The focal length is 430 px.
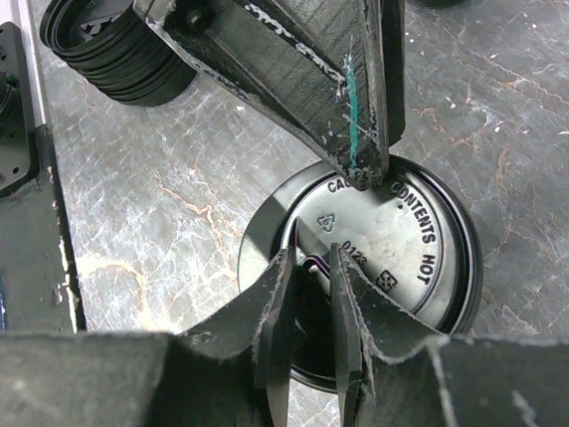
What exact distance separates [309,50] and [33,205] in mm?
321

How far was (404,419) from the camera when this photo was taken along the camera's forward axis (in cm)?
4.3

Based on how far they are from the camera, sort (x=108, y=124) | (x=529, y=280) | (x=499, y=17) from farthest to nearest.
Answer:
1. (x=108, y=124)
2. (x=499, y=17)
3. (x=529, y=280)

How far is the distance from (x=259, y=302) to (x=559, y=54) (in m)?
0.261

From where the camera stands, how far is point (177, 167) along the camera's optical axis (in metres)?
0.325

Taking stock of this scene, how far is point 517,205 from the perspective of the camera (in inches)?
9.08

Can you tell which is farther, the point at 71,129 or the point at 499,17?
the point at 71,129

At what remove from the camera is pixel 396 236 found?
14.4 cm

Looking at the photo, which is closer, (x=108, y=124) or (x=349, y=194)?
(x=349, y=194)

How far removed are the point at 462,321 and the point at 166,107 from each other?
28.9 centimetres

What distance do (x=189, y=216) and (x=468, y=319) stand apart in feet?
0.704

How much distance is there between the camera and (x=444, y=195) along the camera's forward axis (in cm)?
14.2

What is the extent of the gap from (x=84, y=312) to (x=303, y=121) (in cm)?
24.9

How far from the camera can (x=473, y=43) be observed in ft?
0.897

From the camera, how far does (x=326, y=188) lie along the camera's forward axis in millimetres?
160

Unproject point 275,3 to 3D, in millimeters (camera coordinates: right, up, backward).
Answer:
(-2, 60, -122)

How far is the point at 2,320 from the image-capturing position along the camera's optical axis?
33.2 cm

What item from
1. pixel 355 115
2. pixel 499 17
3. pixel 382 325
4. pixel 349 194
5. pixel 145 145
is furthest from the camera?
pixel 145 145

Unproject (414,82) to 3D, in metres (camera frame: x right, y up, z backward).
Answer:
(0.087, 0.087, -0.279)

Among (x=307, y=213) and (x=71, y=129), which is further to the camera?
(x=71, y=129)

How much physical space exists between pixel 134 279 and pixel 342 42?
0.240m

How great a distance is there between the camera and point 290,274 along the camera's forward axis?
0.388ft

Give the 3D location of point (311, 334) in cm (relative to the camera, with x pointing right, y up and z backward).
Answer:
(0.9, -4.1, -14.4)
